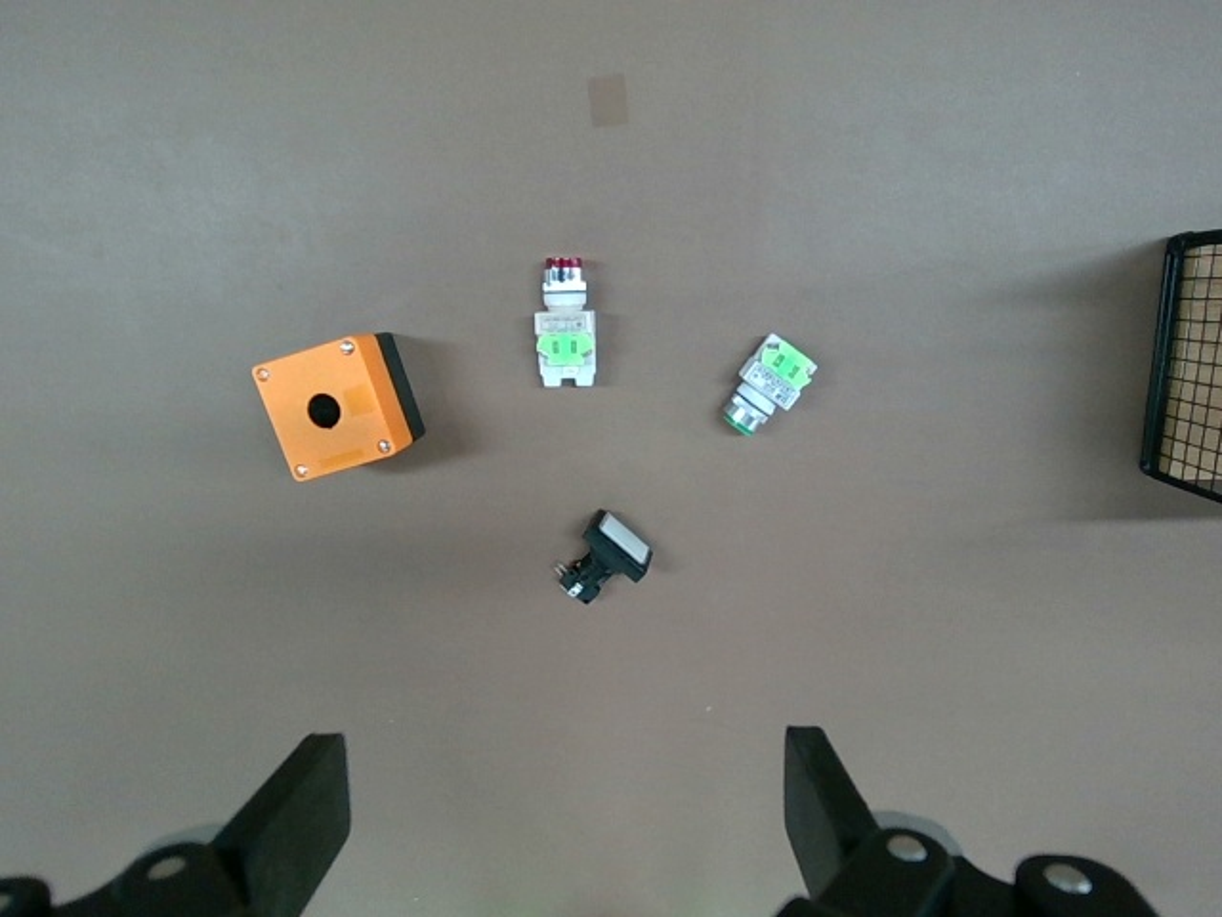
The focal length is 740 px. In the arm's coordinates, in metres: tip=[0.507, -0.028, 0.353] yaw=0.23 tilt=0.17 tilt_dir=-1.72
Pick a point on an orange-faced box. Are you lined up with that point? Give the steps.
Orange-faced box: at (337, 400)
Going straight down, the gripper lands at: (634, 429)
Gap right in the image ≈ -0.180 m
Gap up in the image ≈ 0.032 m
Image right, in the arm's axes = (cos(yaw), sin(yaw)) = (cos(0.23), sin(0.23)) = (0.974, 0.228)
Image up, in the arm's axes = (-sin(yaw), cos(yaw)) = (-0.228, 0.974)
Move = gap right × image right + gap up × image up = -0.180 × (0.974, 0.228) + 0.032 × (-0.228, 0.974) = (-0.183, -0.010) m
Target = tip + move = (0.507, -0.028) + (-0.183, -0.010) = (0.324, -0.038) m
Length of the move = √((-0.183)² + (-0.010)²) = 0.183 m
Lined up (within 0.02 m)? 0.183 ≥ 0.02, so no
